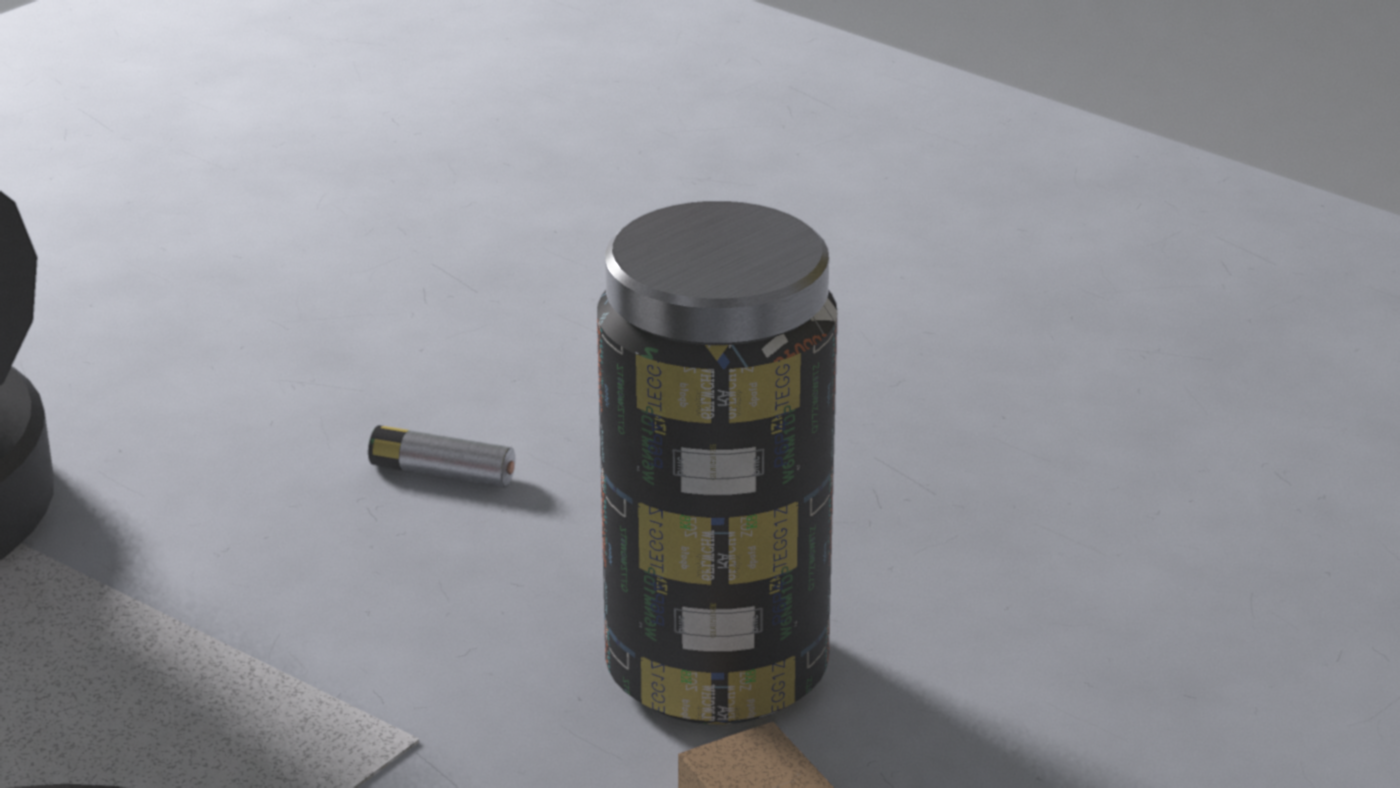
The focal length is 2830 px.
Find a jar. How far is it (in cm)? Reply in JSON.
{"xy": [717, 459], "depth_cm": 80.8}
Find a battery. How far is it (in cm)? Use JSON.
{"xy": [441, 456], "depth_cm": 97.7}
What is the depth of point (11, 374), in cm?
97.6
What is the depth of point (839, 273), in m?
1.114
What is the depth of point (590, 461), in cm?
99.5
